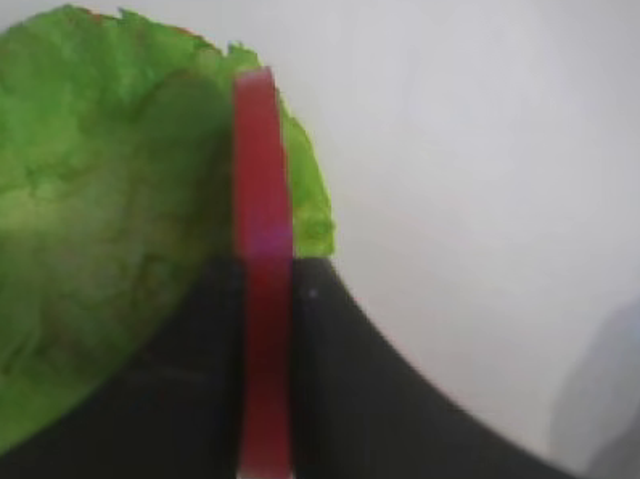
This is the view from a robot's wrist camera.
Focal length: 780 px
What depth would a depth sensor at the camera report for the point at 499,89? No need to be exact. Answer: 22 centimeters.
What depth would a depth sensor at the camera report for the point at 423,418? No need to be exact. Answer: 8 centimeters.
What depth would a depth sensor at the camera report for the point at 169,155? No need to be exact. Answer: 19 centimeters.
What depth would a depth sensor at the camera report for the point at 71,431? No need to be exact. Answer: 7 centimeters.
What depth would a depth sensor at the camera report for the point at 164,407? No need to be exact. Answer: 8 centimeters.
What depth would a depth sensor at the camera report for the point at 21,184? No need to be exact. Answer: 18 centimeters.
